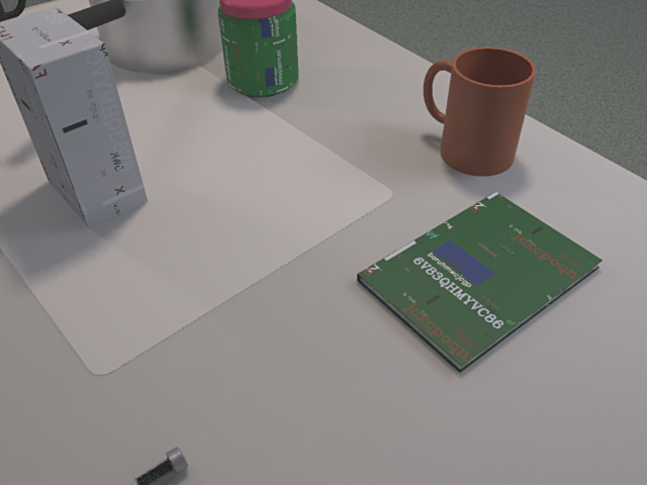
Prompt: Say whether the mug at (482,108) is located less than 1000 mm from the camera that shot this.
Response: Yes

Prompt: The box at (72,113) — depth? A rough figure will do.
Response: 511 mm

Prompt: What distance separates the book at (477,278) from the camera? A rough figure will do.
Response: 520 mm

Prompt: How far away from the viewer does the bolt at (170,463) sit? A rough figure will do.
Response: 404 mm

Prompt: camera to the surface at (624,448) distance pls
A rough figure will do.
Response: 420 mm

